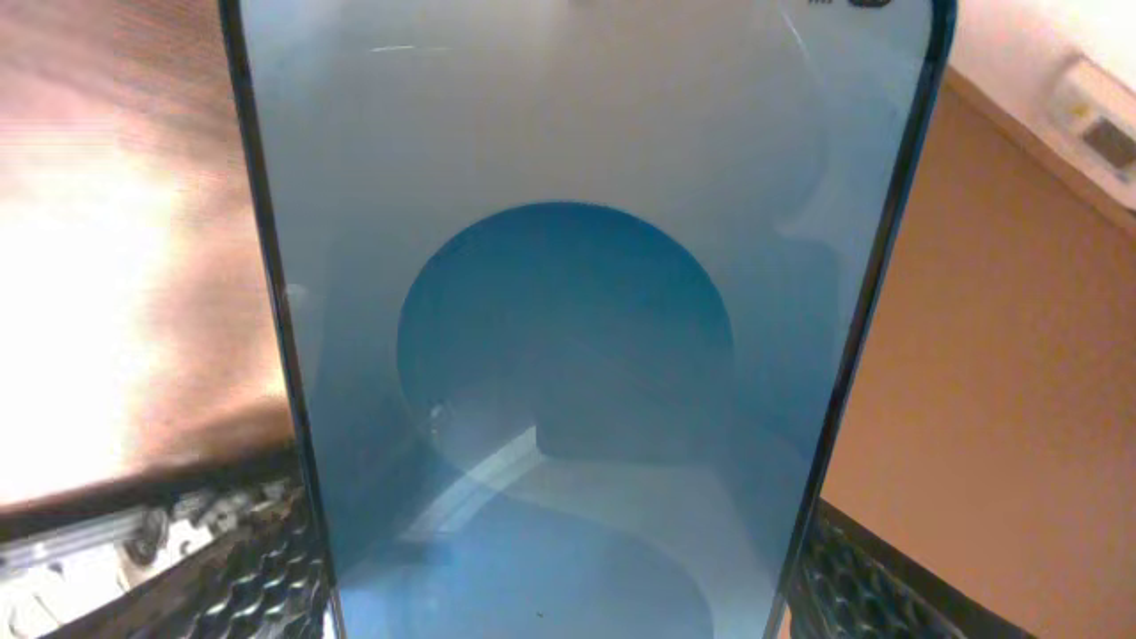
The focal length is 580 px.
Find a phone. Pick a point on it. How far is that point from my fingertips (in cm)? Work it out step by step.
Where the fingertips would meet: at (563, 525), depth ≈ 9.5 cm
Phone: at (581, 185), depth ≈ 6.6 cm
Ahead = object depth − fingertip depth = 6.6 − 9.5 = -2.9 cm
Right of the fingertips ≈ 0.2 cm
Down from the fingertips ≈ -4.9 cm
Distance = √(ahead² + right² + down²) = √((-2.9)² + 0.2² + (-4.9)²) = 5.7 cm
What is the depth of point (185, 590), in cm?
6.5
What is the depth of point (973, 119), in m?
0.768
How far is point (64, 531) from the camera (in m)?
0.408
